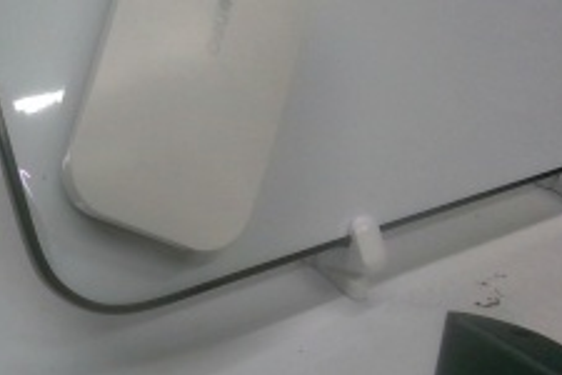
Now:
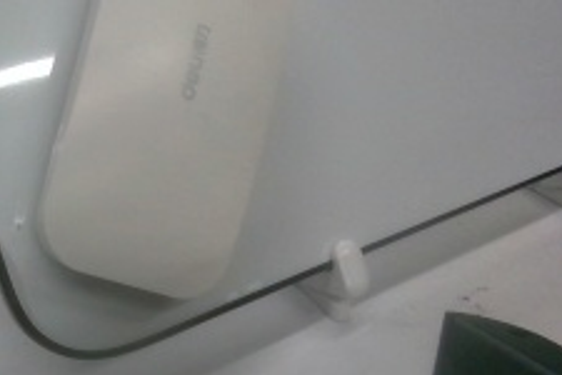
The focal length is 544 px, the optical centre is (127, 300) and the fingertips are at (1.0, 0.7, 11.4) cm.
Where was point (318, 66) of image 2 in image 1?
[338, 48]
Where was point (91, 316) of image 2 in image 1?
[114, 271]
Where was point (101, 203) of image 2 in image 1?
[127, 153]
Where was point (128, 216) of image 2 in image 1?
[154, 166]
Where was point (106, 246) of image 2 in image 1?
[131, 194]
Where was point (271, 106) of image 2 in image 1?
[292, 69]
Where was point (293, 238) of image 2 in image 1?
[311, 211]
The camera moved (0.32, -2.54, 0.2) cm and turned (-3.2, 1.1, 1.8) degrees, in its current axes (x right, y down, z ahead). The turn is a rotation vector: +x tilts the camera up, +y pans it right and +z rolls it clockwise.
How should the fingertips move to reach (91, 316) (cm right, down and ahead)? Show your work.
Match in image 1: (114, 271)
Lens distortion: small
Without the rotation = (114, 271) rotated by (3.2, -1.1, -1.8) degrees = (102, 241)
Shift in y = 241 − 316 = -75 px
Pixels from centre = 241 − 300 = -59 px
Depth = (focal length × move down − pixels from centre × move ahead) / shift = (544 × (-2.54) − (-59) × 0.2) / (-75) = (-1381.76 − (-11.8)) / (-75) = -1369.96 / (-75) = 18.3 cm
Right of the camera = (x − centre x) × depth / focal length = (91 − 127) × 18.3 / 544 = -1.2 cm
Down from the camera = (y − centre y) × depth / focal length = (316 − 300) × 18.3 / 544 = 0.5 cm
From the fingertips = (right, down, depth) − fingertips = (-1.2, 0.5, 18.3) − (1.0, 0.7, 11.4) = (-2.2, -0.2, 6.9) cm
Would the fingertips close on that exact spot? no
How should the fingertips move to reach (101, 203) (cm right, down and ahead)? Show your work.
Match in image 1: (127, 153)
Lens distortion: small
Without the rotation = (127, 153) rotated by (3.2, -1.1, -1.8) degrees = (111, 120)
Shift in y = 120 − 203 = -83 px
Pixels from centre = 120 − 300 = -180 px
Depth = (focal length × move down − pixels from centre × move ahead) / shift = (544 × (-2.54) − (-180) × 0.2) / (-83) = (-1381.76 − (-36)) / (-83) = -1345.76 / (-83) = 16.2 cm
Right of the camera = (x − centre x) × depth / focal length = (101 − 127) × 16.2 / 544 = -0.8 cm
Down from the camera = (y − centre y) × depth / focal length = (203 − 300) × 16.2 / 544 = -2.9 cm
From the fingertips = (right, down, depth) − fingertips = (-0.8, -2.9, 16.2) − (1.0, 0.7, 11.4) = (-1.8, -3.6, 4.8) cm
Would the fingertips close on that exact spot? no
